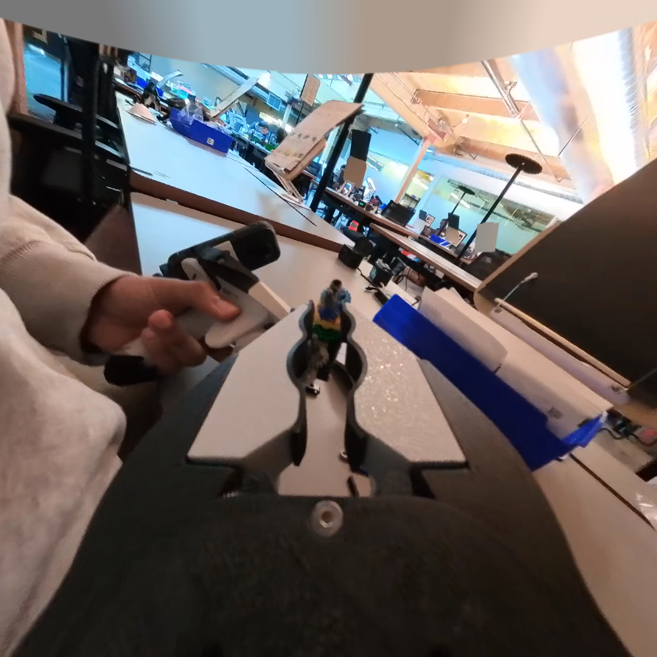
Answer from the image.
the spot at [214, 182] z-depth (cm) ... 89.2
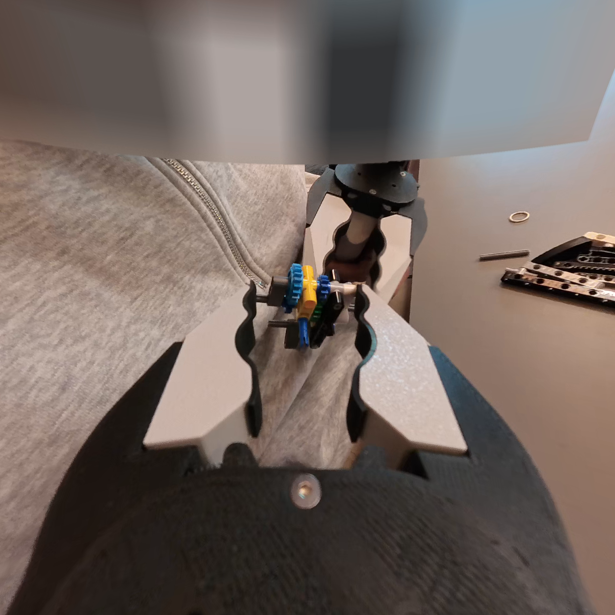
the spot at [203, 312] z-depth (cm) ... 16.5
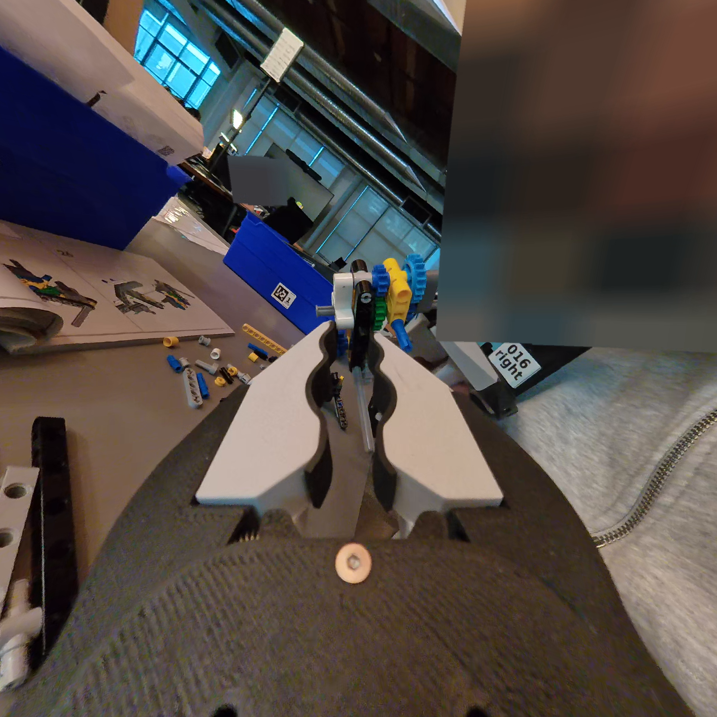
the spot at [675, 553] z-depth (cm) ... 14.0
